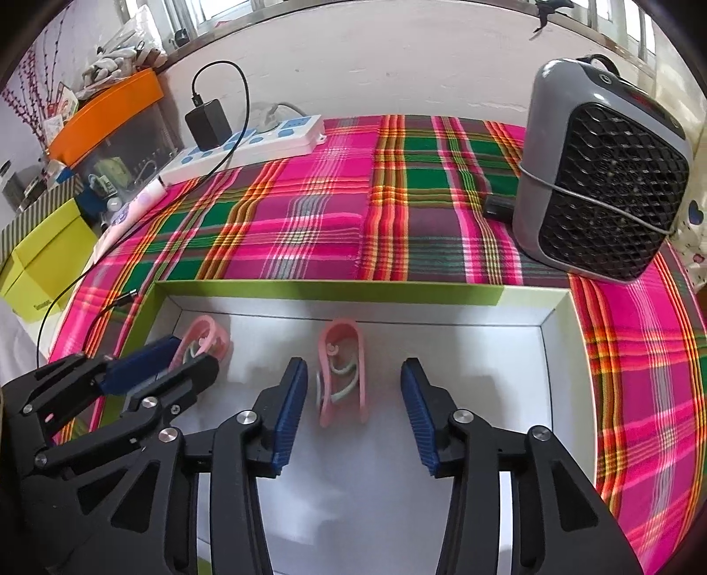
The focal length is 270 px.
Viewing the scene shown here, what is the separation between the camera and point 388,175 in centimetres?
22.6

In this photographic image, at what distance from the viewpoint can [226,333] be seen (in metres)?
0.148

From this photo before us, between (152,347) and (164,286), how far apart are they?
0.149 feet

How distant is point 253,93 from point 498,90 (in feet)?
1.342

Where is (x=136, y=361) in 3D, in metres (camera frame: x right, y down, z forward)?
(-0.114, 0.034, 0.108)

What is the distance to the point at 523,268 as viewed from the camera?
147 mm

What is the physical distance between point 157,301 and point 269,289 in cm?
9.0

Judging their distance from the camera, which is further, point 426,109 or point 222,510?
point 426,109

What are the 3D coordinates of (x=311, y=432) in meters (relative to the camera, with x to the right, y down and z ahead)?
(-0.019, 0.064, 0.117)

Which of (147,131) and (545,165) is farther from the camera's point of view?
(147,131)

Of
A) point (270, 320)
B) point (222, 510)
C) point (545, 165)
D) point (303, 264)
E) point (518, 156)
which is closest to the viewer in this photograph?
point (222, 510)

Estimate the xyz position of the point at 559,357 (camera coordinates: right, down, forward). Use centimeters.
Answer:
(10.1, 2.9, 10.2)

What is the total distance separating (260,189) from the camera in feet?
0.806

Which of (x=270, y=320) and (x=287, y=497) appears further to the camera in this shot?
(x=270, y=320)

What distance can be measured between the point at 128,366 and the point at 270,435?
9.7 cm

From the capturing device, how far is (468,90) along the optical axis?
304mm

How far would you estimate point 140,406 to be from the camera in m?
0.077

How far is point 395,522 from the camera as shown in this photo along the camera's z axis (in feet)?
0.288

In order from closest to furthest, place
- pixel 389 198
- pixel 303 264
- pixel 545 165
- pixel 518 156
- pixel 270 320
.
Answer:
pixel 545 165 → pixel 270 320 → pixel 303 264 → pixel 389 198 → pixel 518 156

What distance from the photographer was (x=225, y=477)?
0.168 ft

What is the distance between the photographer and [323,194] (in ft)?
0.729

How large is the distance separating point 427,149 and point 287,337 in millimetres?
234

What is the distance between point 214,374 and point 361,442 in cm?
8.1
